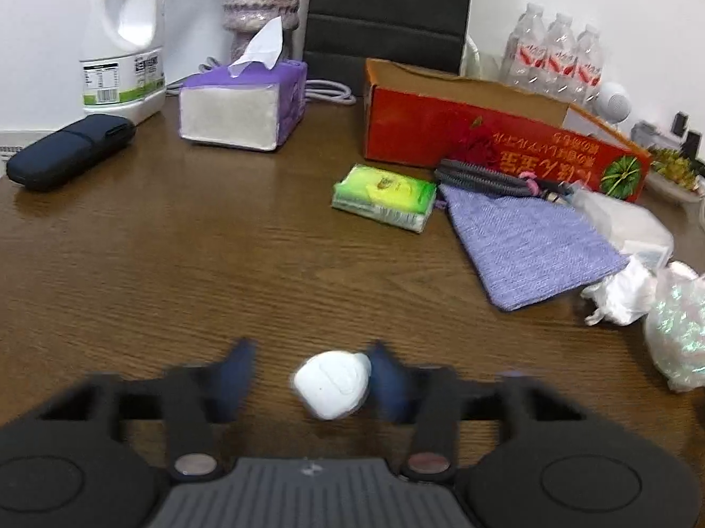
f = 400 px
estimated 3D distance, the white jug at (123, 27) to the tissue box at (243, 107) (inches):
8.4
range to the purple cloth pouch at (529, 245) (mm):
229
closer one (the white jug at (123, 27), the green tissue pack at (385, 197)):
green tissue pack
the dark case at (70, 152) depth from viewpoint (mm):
295
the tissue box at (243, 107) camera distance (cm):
34.4
